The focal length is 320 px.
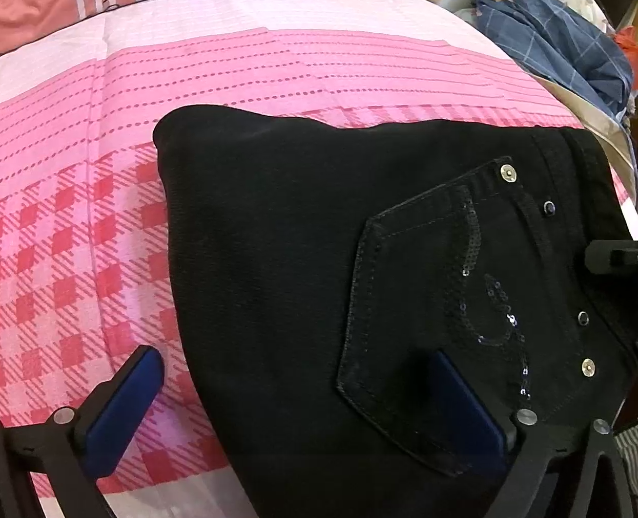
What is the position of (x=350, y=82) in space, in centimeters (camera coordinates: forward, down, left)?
(18.9, -11.9, -2.3)

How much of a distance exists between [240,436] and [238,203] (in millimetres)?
64

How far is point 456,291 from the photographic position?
10.0 centimetres

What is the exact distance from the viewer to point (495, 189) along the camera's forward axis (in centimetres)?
12.0

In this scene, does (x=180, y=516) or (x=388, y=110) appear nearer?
(x=180, y=516)

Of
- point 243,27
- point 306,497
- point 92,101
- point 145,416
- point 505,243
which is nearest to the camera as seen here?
point 306,497

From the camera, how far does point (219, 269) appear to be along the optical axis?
82mm

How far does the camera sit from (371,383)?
82 millimetres

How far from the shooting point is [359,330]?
8.6 centimetres

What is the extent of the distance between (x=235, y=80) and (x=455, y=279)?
0.166m

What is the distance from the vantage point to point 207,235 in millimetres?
84

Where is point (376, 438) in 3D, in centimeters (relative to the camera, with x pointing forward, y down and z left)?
(7.6, 4.9, -1.7)

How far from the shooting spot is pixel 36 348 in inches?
3.25

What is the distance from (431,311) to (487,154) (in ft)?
0.270

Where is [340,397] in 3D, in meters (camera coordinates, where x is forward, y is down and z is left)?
(0.078, 0.037, -0.006)

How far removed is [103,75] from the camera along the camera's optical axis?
0.152 meters

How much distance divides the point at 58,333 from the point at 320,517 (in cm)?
11.2

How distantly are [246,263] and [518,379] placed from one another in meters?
0.105

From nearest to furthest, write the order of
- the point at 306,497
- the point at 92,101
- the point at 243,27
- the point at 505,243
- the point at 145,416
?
the point at 306,497, the point at 145,416, the point at 505,243, the point at 92,101, the point at 243,27

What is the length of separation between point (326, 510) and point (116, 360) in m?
0.086

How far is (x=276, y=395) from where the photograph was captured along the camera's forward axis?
75mm

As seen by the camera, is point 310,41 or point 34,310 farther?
point 310,41

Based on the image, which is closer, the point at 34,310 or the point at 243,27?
the point at 34,310
